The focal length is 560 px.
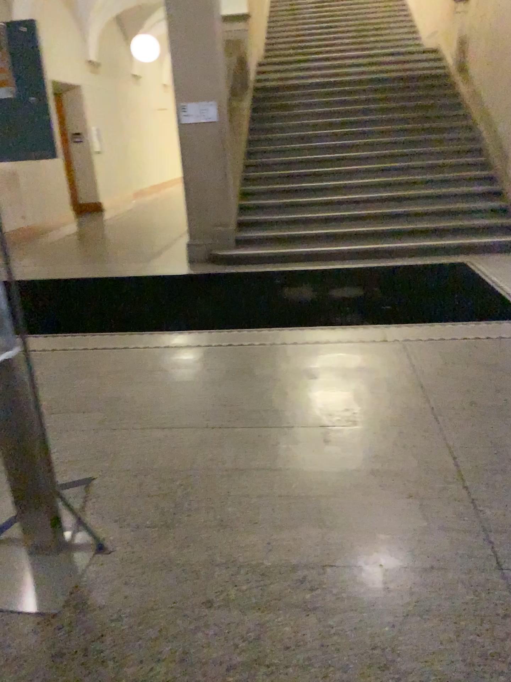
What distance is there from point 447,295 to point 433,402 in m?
2.00

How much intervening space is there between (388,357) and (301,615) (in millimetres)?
2194

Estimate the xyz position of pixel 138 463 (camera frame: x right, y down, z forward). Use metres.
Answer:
(-0.55, 0.62, 2.68)

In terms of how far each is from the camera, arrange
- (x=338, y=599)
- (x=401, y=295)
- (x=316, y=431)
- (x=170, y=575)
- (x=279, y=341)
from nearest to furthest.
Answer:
(x=338, y=599) → (x=170, y=575) → (x=316, y=431) → (x=279, y=341) → (x=401, y=295)

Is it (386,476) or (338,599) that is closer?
(338,599)

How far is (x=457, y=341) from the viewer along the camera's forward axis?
153 inches

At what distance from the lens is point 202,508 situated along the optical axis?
7.64 ft

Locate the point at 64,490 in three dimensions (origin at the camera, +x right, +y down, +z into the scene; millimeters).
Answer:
(-842, 692, 2486)

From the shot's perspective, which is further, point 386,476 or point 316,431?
point 316,431

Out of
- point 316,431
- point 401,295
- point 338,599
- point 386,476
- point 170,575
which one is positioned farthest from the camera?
point 401,295

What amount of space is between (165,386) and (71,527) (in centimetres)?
136

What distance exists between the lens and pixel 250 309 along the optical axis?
4.89m

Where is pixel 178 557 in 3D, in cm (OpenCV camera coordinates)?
(-28, 82, 207)

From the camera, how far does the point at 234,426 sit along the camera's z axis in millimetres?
2979

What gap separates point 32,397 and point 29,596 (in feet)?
2.22

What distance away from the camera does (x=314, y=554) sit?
6.66 feet

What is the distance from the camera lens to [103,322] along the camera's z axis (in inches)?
188

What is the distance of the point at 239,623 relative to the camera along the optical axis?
1.77m

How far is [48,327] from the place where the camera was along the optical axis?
475cm

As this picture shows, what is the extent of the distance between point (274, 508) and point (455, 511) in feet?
2.34

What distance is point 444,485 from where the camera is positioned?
93.6 inches

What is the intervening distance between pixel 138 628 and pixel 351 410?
165cm

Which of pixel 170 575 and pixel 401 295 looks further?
pixel 401 295
